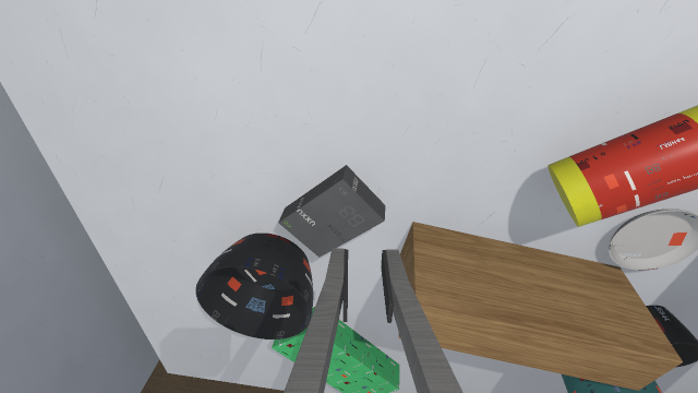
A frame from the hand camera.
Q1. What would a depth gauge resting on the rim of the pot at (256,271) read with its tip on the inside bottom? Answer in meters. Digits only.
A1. 0.06

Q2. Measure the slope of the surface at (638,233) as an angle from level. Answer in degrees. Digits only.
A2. 0

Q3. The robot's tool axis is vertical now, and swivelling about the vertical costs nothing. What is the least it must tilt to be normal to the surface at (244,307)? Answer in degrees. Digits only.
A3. 76

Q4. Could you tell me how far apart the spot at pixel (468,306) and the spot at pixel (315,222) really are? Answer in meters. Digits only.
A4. 0.15

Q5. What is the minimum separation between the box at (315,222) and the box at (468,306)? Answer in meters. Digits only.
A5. 0.03

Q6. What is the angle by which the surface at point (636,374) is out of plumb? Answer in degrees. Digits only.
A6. 90

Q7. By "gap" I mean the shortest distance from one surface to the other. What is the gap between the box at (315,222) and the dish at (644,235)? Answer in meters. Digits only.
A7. 0.20

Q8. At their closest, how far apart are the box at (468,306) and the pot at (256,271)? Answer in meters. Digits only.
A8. 0.09

